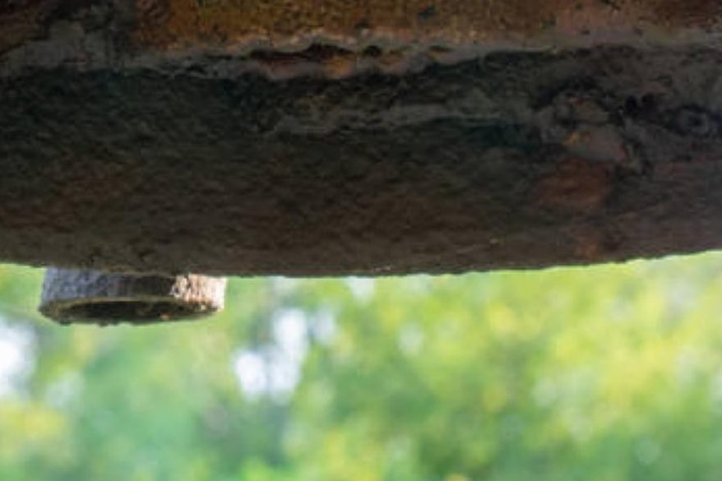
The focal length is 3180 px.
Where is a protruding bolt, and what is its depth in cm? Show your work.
Pixel: (128, 297)
Edges: (43, 297), (223, 297)
Span in the image = 223 - 43 = 180 px
True span ≈ 2.8 cm
Distance = focal length × true span / span in the image = 3180 × 2.8 / 180 = 49.5 cm
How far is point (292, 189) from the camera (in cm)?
46.8
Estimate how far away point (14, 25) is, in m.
0.46
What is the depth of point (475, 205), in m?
0.47
